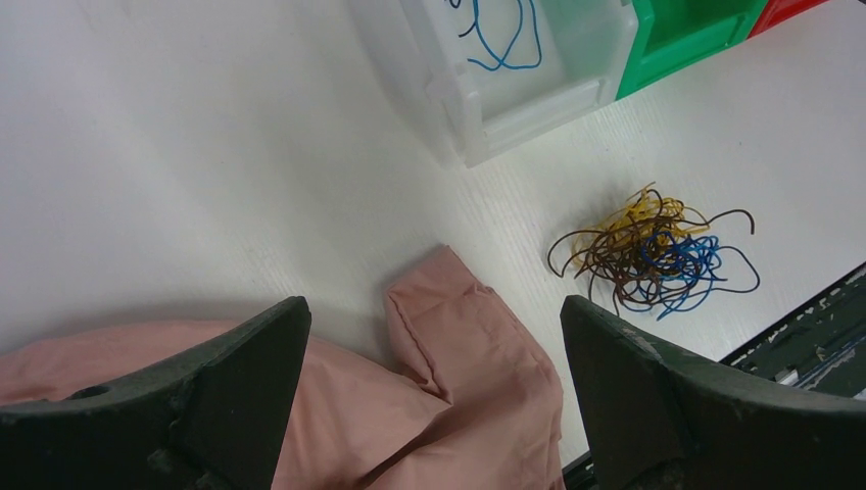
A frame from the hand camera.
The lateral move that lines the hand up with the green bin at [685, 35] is 18 centimeters to the right.
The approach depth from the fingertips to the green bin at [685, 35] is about 23 centimeters.
